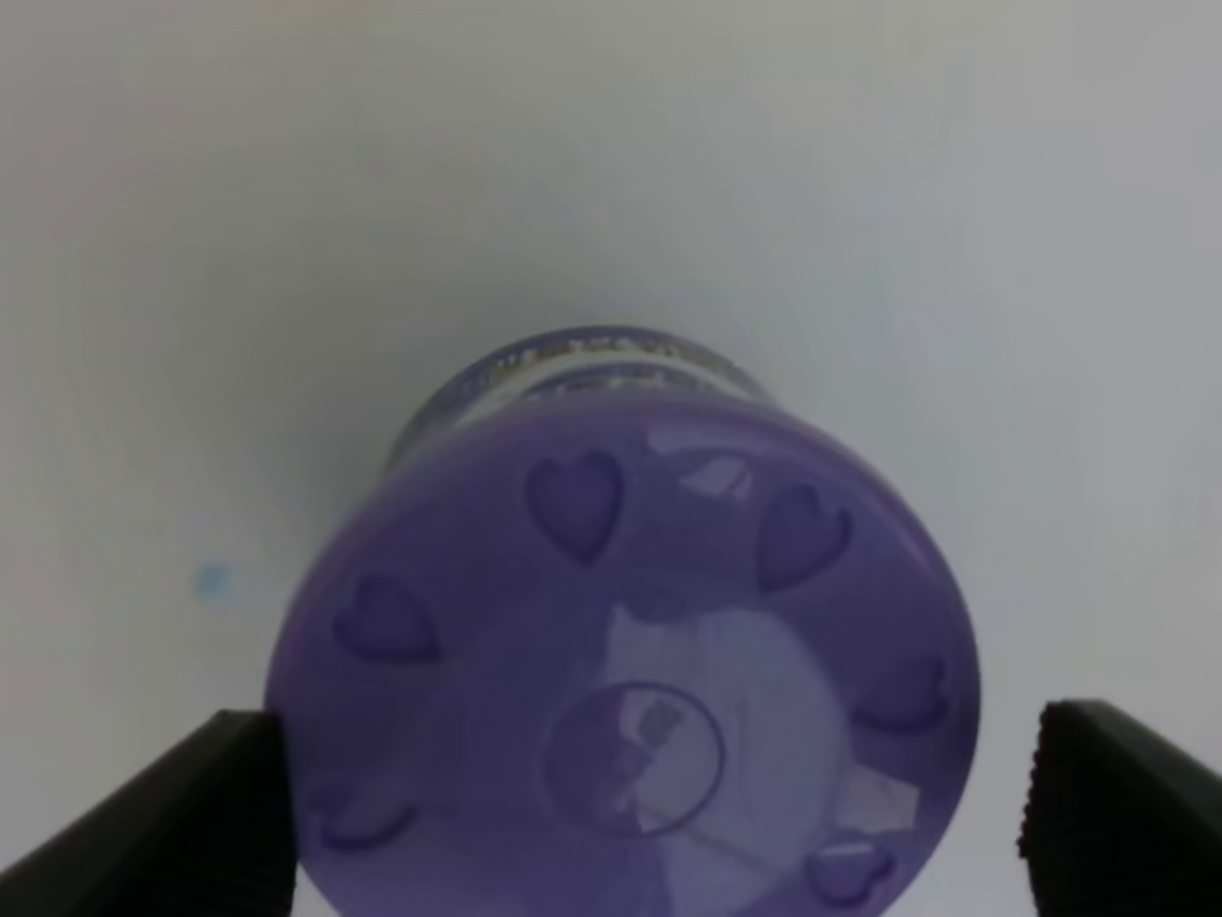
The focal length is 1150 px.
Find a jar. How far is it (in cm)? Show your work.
Location: (631, 671)
Endpoints: (283, 629), (969, 629)
Apparent size = 969 - 283 = 686 px
Physical size ≈ 6.5 cm
Distance = focal length × physical size / apparent size = 1150 × 6.5 / 686 = 10.9 cm
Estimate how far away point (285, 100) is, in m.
0.14
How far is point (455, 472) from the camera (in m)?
0.10
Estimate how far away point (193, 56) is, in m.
0.14
